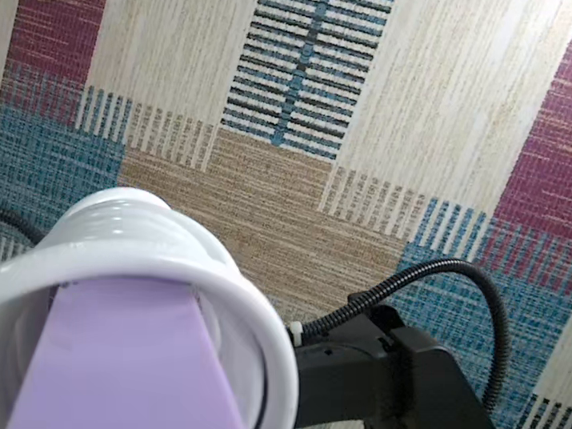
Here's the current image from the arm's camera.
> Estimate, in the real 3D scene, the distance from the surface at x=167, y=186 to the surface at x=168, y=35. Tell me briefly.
About 19.5 centimetres apart.
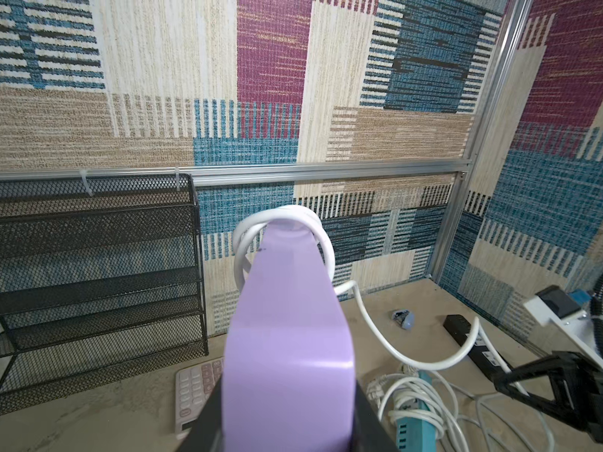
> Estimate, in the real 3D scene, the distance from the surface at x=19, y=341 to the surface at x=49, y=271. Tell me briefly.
About 12.4 centimetres apart.
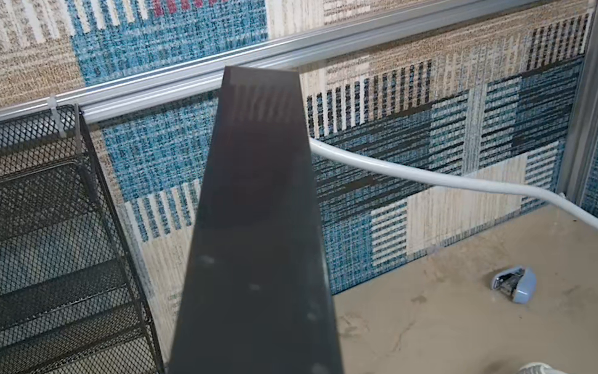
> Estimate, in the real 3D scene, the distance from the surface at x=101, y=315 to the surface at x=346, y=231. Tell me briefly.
About 36.7 centimetres apart.
